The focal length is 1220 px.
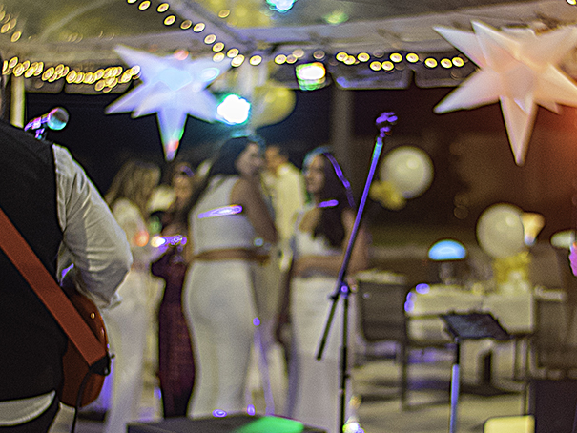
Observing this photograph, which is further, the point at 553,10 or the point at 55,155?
the point at 553,10

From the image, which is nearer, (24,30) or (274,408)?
(24,30)

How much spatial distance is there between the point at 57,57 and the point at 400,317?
4.67 meters

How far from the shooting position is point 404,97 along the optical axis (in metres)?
19.9

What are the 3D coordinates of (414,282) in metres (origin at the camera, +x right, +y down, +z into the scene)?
(1.25, 0.66, 12.01)

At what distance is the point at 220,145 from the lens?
6.47m

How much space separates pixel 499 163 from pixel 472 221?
121 cm

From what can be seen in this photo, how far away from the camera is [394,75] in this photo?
242 inches

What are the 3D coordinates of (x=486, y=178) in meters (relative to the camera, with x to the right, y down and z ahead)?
(3.37, -0.64, 20.53)

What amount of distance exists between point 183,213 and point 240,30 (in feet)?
5.59

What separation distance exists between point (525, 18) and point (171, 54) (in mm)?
1917

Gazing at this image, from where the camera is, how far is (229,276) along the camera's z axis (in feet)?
21.5

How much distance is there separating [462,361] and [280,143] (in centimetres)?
711

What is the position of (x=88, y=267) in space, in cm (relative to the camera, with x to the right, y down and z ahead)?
(-52, 13, 321)

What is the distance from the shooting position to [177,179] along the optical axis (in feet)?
26.3

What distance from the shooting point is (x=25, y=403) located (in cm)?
308

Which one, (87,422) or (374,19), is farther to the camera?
(87,422)

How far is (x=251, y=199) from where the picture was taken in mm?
6501

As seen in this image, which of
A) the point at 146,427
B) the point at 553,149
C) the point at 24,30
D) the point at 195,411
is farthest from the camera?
the point at 553,149

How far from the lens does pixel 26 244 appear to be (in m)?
3.00

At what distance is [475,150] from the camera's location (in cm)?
2045

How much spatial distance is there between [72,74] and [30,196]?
10.9 feet

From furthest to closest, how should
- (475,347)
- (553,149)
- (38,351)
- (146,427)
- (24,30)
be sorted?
(553,149) > (475,347) > (24,30) > (146,427) > (38,351)
